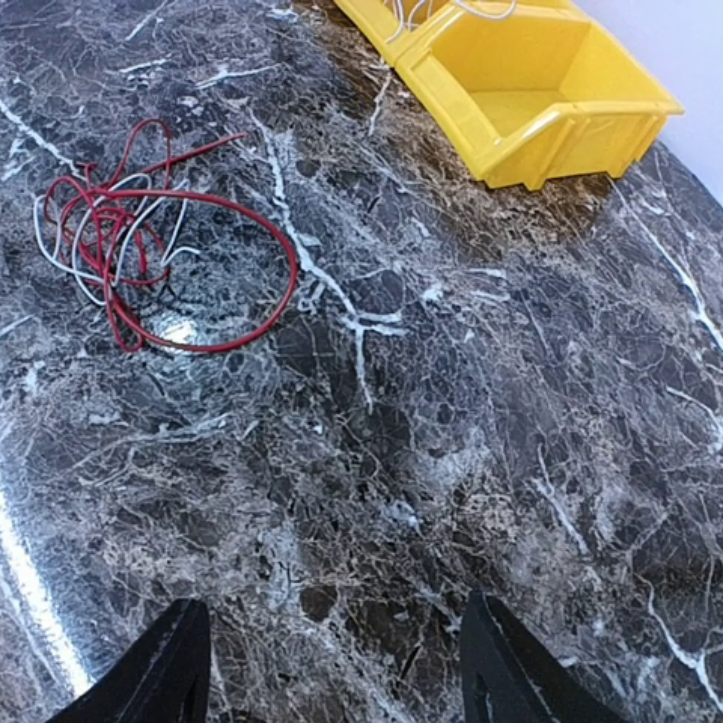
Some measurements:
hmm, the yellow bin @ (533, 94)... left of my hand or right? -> The yellow bin @ (533, 94)? right.
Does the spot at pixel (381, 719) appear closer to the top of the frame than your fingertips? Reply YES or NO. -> NO.
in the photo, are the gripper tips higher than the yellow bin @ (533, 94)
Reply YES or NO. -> NO.
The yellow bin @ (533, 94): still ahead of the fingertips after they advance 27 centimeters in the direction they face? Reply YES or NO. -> YES
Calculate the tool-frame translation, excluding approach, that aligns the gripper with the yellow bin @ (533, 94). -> You'd move 16.7 centimeters to the right and 13.1 centimeters up.
